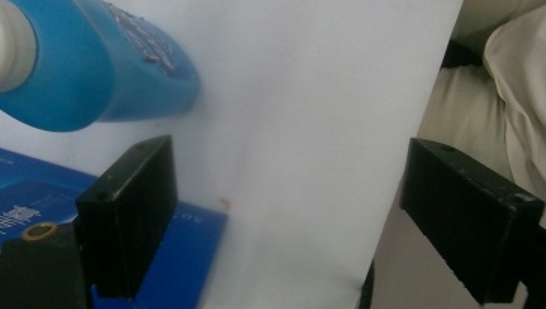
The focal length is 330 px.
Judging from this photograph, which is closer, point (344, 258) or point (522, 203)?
point (522, 203)

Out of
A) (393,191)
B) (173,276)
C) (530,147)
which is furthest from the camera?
(530,147)

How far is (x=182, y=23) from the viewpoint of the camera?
267mm

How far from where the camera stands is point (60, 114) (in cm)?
11.8

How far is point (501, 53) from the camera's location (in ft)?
1.256

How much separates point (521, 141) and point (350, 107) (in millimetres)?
228

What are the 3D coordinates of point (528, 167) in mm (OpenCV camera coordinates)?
(284, 14, 375)

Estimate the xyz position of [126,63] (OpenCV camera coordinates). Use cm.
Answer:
(-6.6, -4.1, 14.2)

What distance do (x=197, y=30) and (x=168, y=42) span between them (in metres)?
0.040

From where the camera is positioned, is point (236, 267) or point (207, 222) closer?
point (207, 222)

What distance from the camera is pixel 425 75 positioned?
0.276 m

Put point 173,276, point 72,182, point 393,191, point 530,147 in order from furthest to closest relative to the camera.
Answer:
point 530,147 → point 393,191 → point 72,182 → point 173,276

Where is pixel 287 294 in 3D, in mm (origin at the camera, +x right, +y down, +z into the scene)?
(13, 134, 315)

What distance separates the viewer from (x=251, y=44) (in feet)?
0.886

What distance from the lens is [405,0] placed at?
0.264m

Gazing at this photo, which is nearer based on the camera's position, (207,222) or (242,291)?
(207,222)

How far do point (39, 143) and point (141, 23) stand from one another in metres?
0.168

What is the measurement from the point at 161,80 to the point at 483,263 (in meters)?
0.170

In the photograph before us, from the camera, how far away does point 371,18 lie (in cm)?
26.7

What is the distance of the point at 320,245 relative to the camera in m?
0.305

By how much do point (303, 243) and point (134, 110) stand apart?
0.665 feet

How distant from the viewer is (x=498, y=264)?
7.3 centimetres

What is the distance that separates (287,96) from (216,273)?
0.179m
